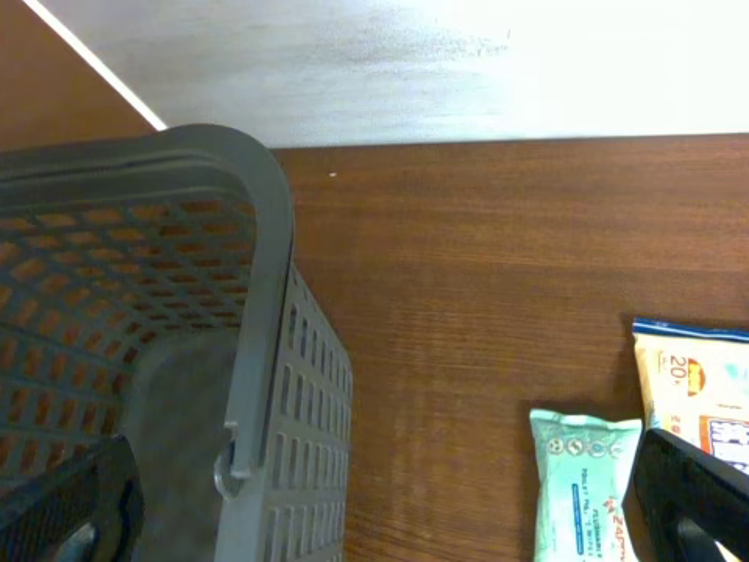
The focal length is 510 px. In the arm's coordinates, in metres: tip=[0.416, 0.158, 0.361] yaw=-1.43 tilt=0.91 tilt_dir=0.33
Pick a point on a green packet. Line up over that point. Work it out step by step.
Green packet: pixel (584, 445)
Spot straight below the gripper: (492, 503)
Gap right in the image ~ 0.076 m
Gap up in the image ~ 0.041 m
Image right, in the arm's axes = (cos(yaw), sin(yaw)) = (cos(-1.43), sin(-1.43)) = (0.140, -0.990)
Image up, in the arm's axes = (-sin(yaw), cos(yaw)) = (0.990, 0.140)
Move = gap right * image right + gap up * image up = 0.076 * (0.140, -0.990) + 0.041 * (0.990, 0.140) = (0.051, -0.070) m
New position = tip + move = (0.416, 0.158) + (0.051, -0.070) = (0.467, 0.088) m
Length of the move = sqrt(0.051**2 + (-0.070)**2) = 0.087 m
Lined up before the move (within 0.02 m)? 0.087 >= 0.02, so no
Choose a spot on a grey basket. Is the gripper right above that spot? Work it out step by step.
Grey basket: pixel (105, 313)
Spot straight below the gripper: (492, 503)
Gap right in the image ~ -0.326 m
Gap up in the image ~ 0.152 m
Image right, in the arm's axes = (cos(yaw), sin(yaw)) = (cos(-1.43), sin(-1.43)) = (0.140, -0.990)
Image up, in the arm's axes = (-sin(yaw), cos(yaw)) = (0.990, 0.140)
Move = gap right * image right + gap up * image up = -0.326 * (0.140, -0.990) + 0.152 * (0.990, 0.140) = (0.105, 0.344) m
New position = tip + move = (0.416, 0.158) + (0.105, 0.344) = (0.521, 0.502) m
Length of the move = sqrt(0.105**2 + 0.344**2) = 0.360 m
Lined up (within 0.02 m)? 0.360 >= 0.02, so no
